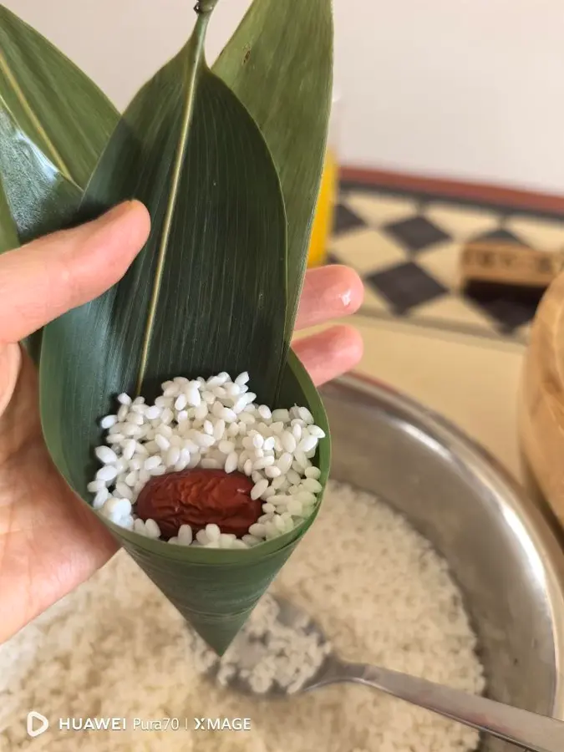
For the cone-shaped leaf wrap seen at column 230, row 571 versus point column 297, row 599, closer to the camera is the cone-shaped leaf wrap seen at column 230, row 571.
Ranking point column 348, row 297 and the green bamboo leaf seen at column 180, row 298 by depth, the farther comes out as point column 348, row 297.
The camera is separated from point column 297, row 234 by 302 mm.
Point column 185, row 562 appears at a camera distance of 265 mm.
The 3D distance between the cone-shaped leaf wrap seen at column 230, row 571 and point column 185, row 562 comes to 11 mm.
